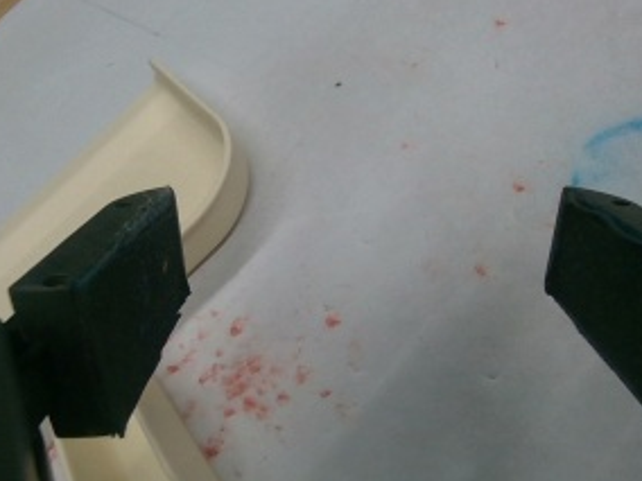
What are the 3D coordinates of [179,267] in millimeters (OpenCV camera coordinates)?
(-30, 6, 107)

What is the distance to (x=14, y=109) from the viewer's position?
0.902ft

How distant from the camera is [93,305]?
0.074 metres

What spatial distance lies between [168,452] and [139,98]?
17.1 centimetres

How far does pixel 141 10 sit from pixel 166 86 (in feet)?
0.294

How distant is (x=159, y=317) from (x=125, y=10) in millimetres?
251

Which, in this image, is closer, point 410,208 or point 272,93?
point 410,208

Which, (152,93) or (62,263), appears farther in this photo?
(152,93)

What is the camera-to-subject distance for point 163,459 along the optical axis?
122 millimetres

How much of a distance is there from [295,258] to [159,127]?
0.100 m

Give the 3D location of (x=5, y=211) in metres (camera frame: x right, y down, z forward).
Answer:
(-0.147, -0.014, 0.234)

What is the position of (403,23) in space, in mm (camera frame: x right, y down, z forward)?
(33, -87, 196)

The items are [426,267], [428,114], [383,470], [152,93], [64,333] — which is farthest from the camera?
[152,93]

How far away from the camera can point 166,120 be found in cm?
21.8

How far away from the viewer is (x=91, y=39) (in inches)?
11.08

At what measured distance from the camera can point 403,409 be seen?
0.128 meters

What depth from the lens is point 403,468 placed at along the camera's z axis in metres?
0.121

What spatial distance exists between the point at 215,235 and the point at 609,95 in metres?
0.134

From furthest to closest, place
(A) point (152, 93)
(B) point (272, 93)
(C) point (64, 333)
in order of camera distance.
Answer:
(A) point (152, 93) → (B) point (272, 93) → (C) point (64, 333)

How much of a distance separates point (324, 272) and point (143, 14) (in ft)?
0.668

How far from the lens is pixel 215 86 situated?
0.221 m

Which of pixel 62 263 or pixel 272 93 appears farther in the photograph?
pixel 272 93

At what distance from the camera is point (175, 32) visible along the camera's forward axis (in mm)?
254
